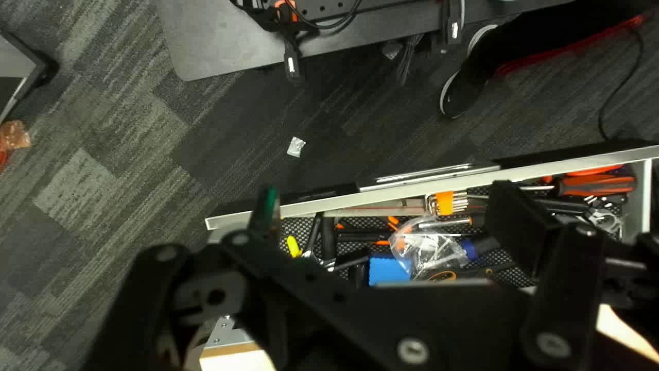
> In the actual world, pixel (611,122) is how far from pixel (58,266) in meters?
2.13 metres
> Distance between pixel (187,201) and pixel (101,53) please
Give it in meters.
0.57 metres
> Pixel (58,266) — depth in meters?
1.48 metres
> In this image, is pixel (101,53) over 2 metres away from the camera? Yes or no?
no
